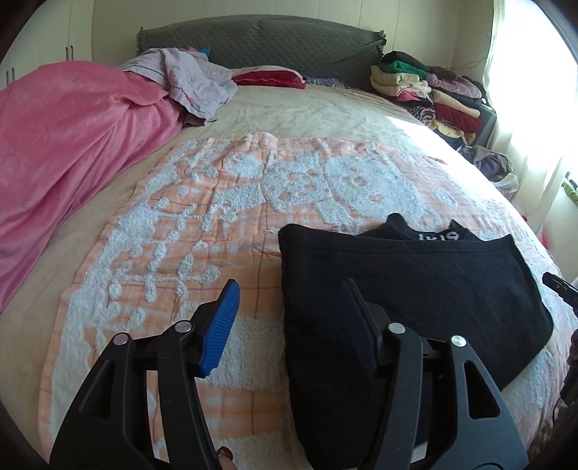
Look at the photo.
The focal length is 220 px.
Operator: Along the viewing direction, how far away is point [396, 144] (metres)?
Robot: 0.583
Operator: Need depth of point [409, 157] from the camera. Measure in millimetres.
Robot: 516
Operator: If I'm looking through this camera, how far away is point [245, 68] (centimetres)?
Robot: 124.8
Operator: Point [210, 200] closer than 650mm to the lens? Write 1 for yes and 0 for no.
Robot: 1
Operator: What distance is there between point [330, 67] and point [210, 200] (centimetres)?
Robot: 177.5
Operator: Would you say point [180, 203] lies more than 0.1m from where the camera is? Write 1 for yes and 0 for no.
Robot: 1
